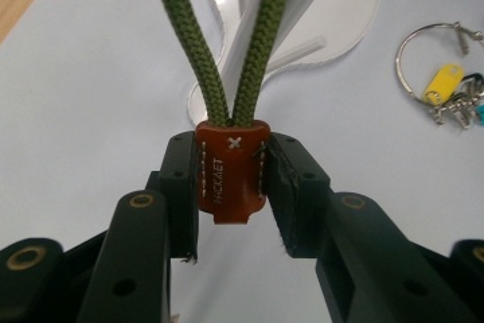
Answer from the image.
Operator: I'd like to know the width of the yellow tag at (448, 77). Report lengths in inches. Tell me briefly.
Robot: Roughly 0.9 in.
Operator: I'd like the real length of the yellow tag at (448, 77), please. Report lengths in inches. Tell me briefly.
Robot: Around 1.9 in long.
